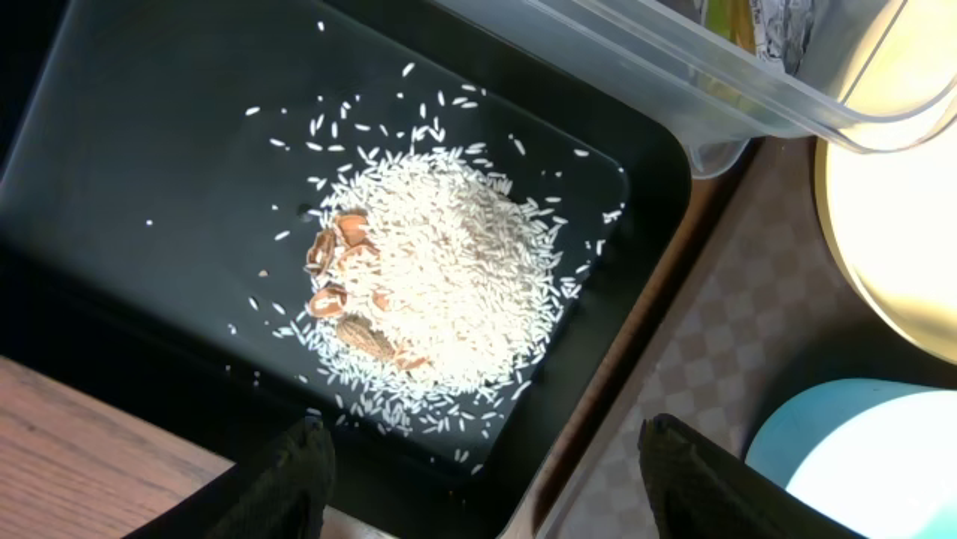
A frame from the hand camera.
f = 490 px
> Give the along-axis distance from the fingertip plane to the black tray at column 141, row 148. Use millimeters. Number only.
139
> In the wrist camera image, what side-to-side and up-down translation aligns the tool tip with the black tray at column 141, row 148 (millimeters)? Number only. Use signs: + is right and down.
[-148, -28]
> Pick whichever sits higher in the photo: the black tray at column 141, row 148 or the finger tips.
the black tray at column 141, row 148
